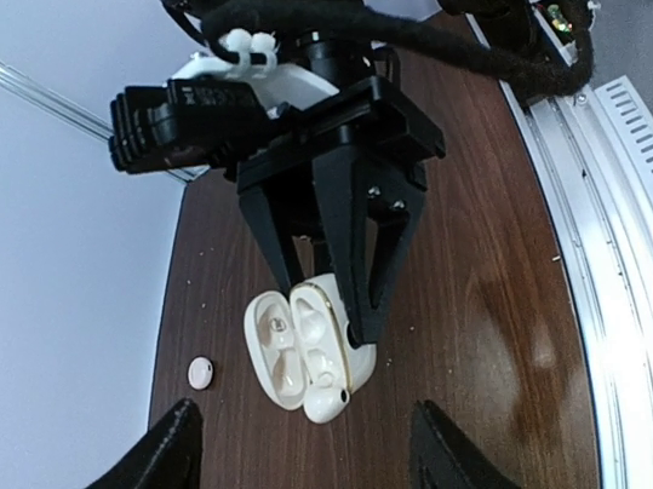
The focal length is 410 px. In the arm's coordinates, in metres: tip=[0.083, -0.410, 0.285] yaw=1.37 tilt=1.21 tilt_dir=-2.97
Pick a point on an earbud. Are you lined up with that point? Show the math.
Earbud: pixel (324, 403)
Going straight down, the gripper lands at: (546, 429)
Offset right in the picture ≈ -0.034 m
Offset up in the picture ≈ 0.015 m
Picture right, in the arm's axes = (cos(yaw), sin(yaw)) = (cos(1.37), sin(1.37)) = (0.199, 0.980)
Picture up, in the arm's axes = (-sin(yaw), cos(yaw)) = (-0.980, 0.199)
Move = offset right × picture right + offset up × picture up = -0.034 × (0.199, 0.980) + 0.015 × (-0.980, 0.199) = (-0.021, -0.030) m
Target = tip + move = (0.083, -0.410) + (-0.021, -0.030) = (0.062, -0.440) m
Length of the move = √((-0.021)² + (-0.030)²) = 0.037 m
Lined up (within 0.02 m)? 0.037 ≥ 0.02, so no
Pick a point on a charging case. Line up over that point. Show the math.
Charging case: pixel (299, 349)
Going straight down, the gripper lands at: (546, 429)
Offset right in the picture ≈ -0.046 m
Offset up in the picture ≈ 0.040 m
Picture right, in the arm's axes = (cos(yaw), sin(yaw)) = (cos(1.37), sin(1.37)) = (0.199, 0.980)
Picture up, in the arm's axes = (-sin(yaw), cos(yaw)) = (-0.980, 0.199)
Move = offset right × picture right + offset up × picture up = -0.046 × (0.199, 0.980) + 0.040 × (-0.980, 0.199) = (-0.048, -0.037) m
Target = tip + move = (0.083, -0.410) + (-0.048, -0.037) = (0.035, -0.447) m
Length of the move = √((-0.048)² + (-0.037)²) = 0.061 m
Lined up already (within 0.02 m)? 0.061 ≥ 0.02, so no
